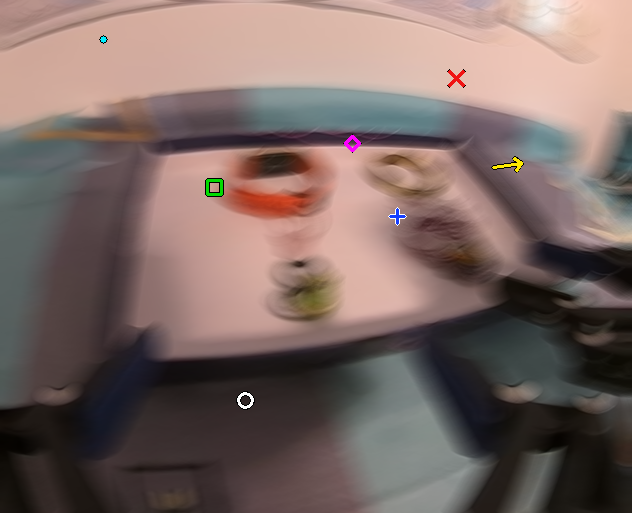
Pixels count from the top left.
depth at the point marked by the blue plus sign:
24.1cm
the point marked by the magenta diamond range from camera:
27.5cm
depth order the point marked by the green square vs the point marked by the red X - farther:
The point marked by the red X
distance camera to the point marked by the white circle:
13.9cm
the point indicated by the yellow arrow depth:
34.9cm
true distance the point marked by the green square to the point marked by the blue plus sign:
14.3cm
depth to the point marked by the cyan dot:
20.2cm
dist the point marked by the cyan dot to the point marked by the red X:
41.2cm
